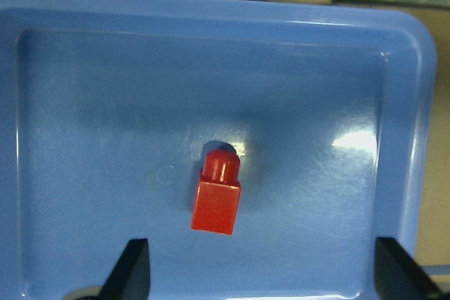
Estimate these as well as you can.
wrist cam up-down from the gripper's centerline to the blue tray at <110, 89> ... 61 mm up
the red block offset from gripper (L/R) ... 24 mm left
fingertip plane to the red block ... 102 mm
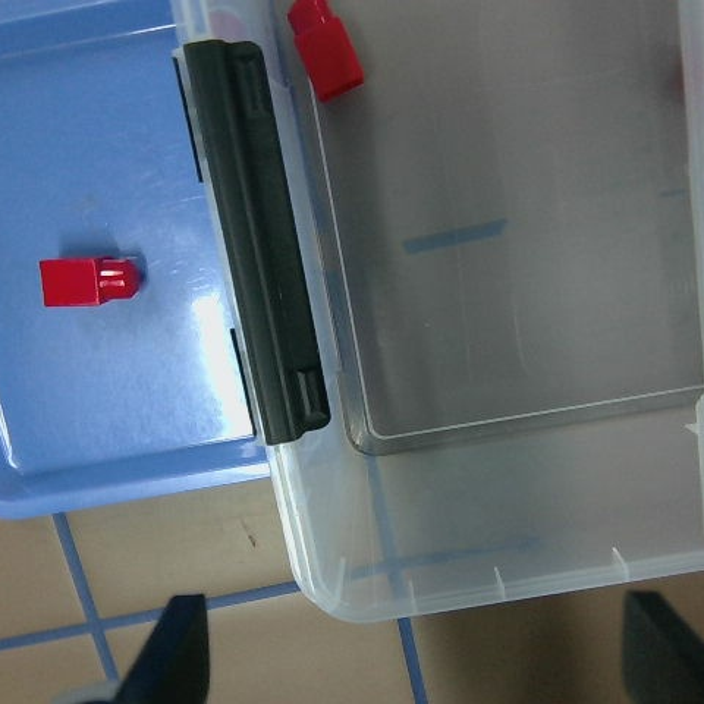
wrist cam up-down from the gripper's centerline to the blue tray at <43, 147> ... 165 mm up
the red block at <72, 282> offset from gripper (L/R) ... 205 mm left
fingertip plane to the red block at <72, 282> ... 293 mm
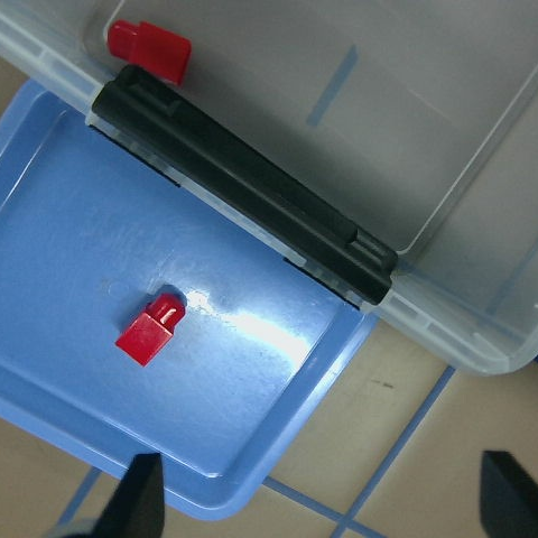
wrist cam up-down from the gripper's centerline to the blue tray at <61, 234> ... 59 mm up
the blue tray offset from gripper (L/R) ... 195 mm left
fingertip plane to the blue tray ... 272 mm
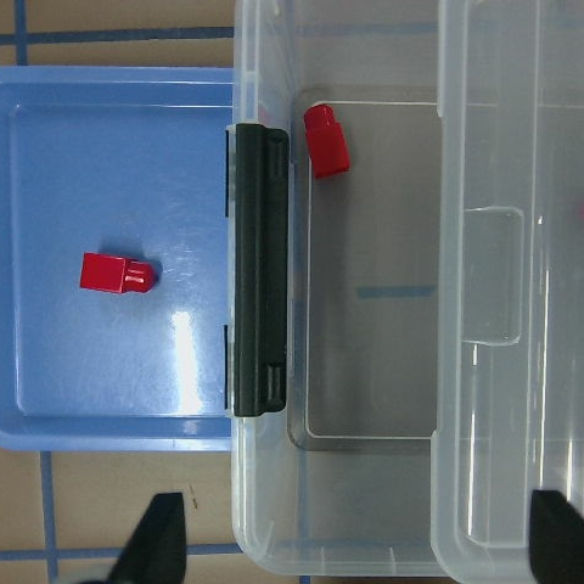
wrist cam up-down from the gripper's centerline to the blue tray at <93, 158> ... 143 mm up
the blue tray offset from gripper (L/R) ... 215 mm left
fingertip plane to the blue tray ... 365 mm
